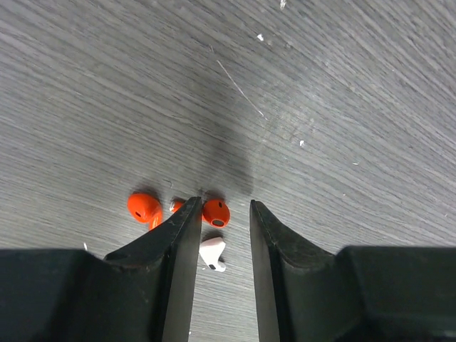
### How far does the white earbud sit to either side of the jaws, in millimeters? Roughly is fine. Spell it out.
Left: eight millimetres

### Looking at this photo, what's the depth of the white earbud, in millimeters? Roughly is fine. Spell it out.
One hundred sixty-six millimetres

